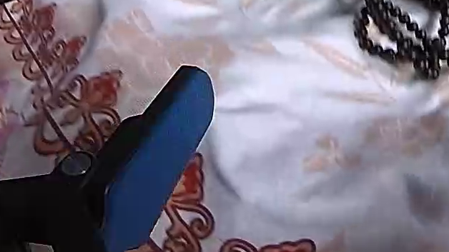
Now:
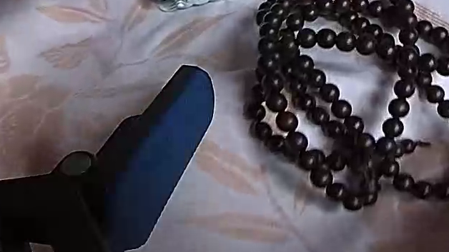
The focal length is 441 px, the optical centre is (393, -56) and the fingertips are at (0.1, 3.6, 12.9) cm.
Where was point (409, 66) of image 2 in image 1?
[444, 7]
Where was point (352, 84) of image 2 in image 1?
[416, 17]
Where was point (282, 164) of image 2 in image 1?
[379, 62]
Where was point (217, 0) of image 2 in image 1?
out of view
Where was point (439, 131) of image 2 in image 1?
out of view
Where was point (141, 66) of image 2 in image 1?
[270, 23]
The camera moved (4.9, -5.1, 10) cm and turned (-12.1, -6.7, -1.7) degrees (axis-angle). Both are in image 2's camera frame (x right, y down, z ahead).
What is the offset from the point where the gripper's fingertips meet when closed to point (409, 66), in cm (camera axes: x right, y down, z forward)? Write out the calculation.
In image 1: (444, 7)
Lens distortion: small
Without the rotation = (444, 7) rotated by (12.1, 6.7, 1.7) degrees = (496, -84)
Disparity in y = -84 - 66 = -150 px
Pixels from centre = -84 - (-56) = -28 px
Depth = (focal length * move down - pixels from centre * move ahead) / disparity = (441 * (-5.1) - (-28) * 10) / (-150) = (-2249.1 - (-280)) / (-150) = -1969.1 / (-150) = 13.1 cm
Right of the camera = (x - centre x) * depth / focal length = (409 - 393) * 13.1 / 441 = 0.5 cm
Down from the camera = (y - centre y) * depth / focal length = (66 - (-56)) * 13.1 / 441 = 3.6 cm
From the fingertips = (right, down, depth) - fingertips = (0.5, 3.6, 13.1) - (0.1, 3.6, 12.9) = (0.4, 0.0, 0.2) cm
Between the fingers? yes
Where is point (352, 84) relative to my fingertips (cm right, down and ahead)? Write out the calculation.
In image 1: (416, 17)
Lens distortion: small
Without the rotation = (416, 17) rotated by (12.1, 6.7, 1.7) degrees = (467, -75)
Disparity in y = -75 - 84 = -159 px
Pixels from centre = -75 - (-56) = -19 px
Depth = (focal length * move down - pixels from centre * move ahead) / disparity = (441 * (-5.1) - (-19) * 10) / (-159) = (-2249.1 - (-190)) / (-159) = -2059.1 / (-159) = 13.0 cm
Right of the camera: about -1.2 cm
Down from the camera: about 4.3 cm
From the fingertips = (right, down, depth) - fingertips = (-1.2, 4.3, 13.0) - (0.1, 3.6, 12.9) = (-1.3, 0.7, 0.1) cm
Between the fingers? yes
